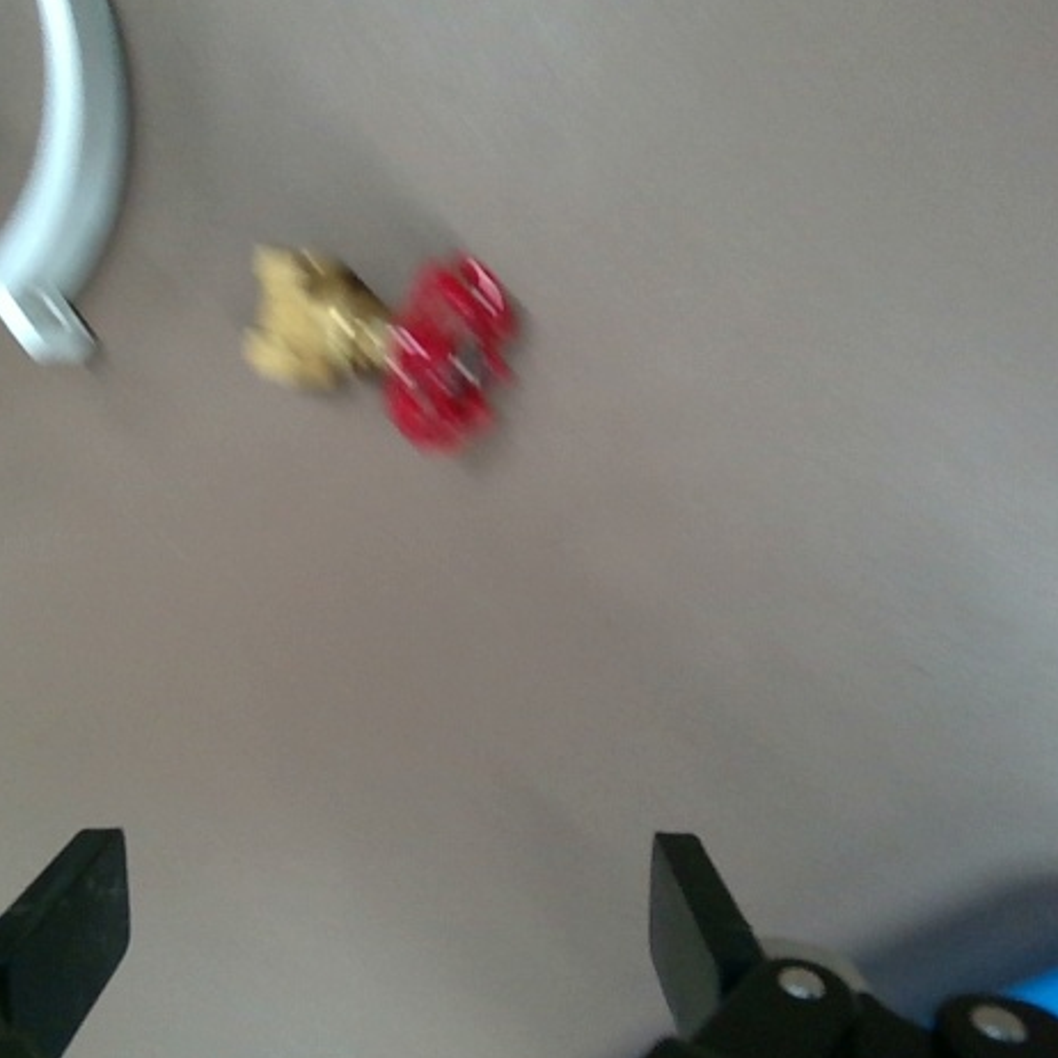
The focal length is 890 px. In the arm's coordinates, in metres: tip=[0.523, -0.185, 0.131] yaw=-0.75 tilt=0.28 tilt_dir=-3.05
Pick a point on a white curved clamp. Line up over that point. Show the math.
White curved clamp: pixel (42, 255)
Where the gripper would land: (492, 611)
Offset right in the picture ≈ -0.132 m
Offset up in the picture ≈ 0.116 m
Picture right, in the arm's axes = (cos(yaw), sin(yaw)) = (cos(-0.75), sin(-0.75)) = (0.732, -0.682)
Picture up, in the arm's axes = (-sin(yaw), cos(yaw)) = (0.682, 0.732)
Move = offset right × picture right + offset up × picture up = -0.132 × (0.732, -0.682) + 0.116 × (0.682, 0.732) = (-0.018, 0.175) m
Goal = tip + move = (0.523, -0.185) + (-0.018, 0.175) = (0.505, -0.010) m
Length of the move = √((-0.018)² + 0.175²) = 0.176 m
Lined up already (within 0.02 m)? 0.176 ≥ 0.02, so no
